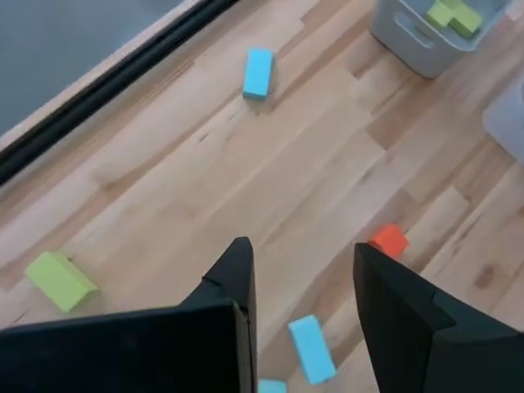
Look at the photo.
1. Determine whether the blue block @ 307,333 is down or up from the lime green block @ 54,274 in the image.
Down.
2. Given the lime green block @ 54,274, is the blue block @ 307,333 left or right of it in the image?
Right.
